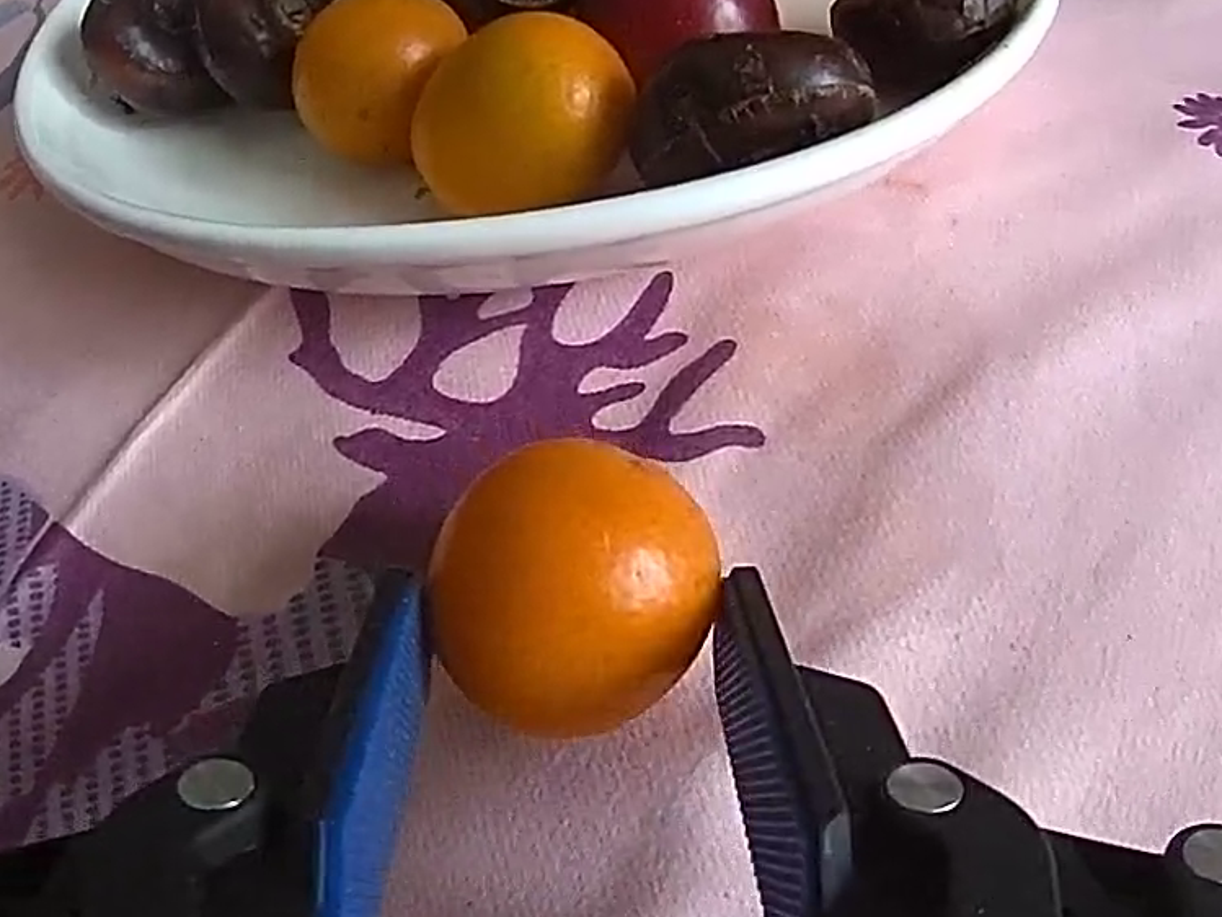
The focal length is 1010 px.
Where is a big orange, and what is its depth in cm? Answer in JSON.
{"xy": [571, 589], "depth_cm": 11.0}
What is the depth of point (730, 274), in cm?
18.4
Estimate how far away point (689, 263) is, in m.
0.187
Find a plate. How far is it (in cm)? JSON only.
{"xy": [237, 193], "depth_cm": 20.8}
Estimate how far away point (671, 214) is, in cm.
14.2
